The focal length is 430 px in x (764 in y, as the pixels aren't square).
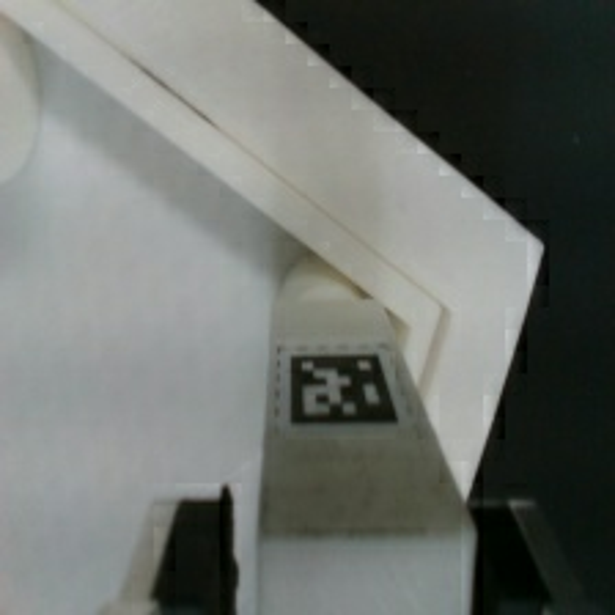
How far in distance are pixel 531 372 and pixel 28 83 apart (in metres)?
0.177

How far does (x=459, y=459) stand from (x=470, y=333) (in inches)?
0.91

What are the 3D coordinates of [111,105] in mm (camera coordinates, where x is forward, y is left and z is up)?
(140, 65, 36)

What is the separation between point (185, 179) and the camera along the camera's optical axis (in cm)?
14.4

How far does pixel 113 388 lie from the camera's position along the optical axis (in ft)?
0.505

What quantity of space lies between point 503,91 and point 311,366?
0.321 ft

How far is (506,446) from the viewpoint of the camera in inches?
6.47

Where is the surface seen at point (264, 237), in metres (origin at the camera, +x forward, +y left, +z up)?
(0.148, 0.016, 0.013)

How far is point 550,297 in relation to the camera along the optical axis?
157 mm

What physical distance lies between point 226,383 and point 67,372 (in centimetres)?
5.5

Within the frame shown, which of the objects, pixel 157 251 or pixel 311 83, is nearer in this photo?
pixel 311 83

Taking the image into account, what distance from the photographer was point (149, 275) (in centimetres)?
14.9

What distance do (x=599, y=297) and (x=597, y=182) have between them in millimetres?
24

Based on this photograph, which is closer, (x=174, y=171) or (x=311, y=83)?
(x=311, y=83)

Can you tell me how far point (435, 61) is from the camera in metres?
0.143

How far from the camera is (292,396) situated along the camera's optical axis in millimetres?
81

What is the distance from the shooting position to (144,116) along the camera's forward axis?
114 mm

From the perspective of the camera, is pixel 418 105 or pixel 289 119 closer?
pixel 289 119

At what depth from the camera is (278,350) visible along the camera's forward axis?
9.4cm

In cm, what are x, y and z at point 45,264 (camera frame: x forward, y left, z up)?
(14.7, 9.0, 0.7)

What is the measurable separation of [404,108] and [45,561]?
0.160 metres
